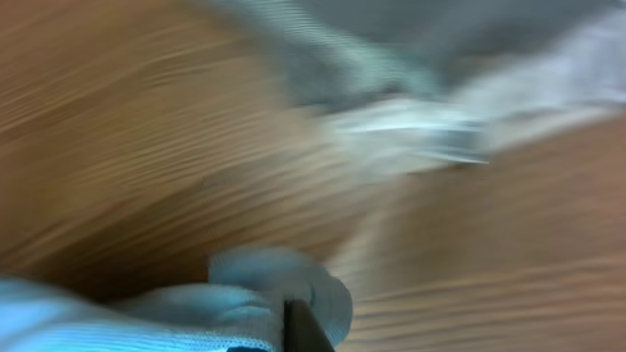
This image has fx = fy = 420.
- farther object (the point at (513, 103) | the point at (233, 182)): The point at (233, 182).
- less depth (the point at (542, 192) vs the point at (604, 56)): The point at (604, 56).
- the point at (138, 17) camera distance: 13.0 inches.
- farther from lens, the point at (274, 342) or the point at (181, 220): The point at (181, 220).
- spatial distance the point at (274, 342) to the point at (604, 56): 9.7 inches.
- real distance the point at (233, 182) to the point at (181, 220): 2.2 inches.
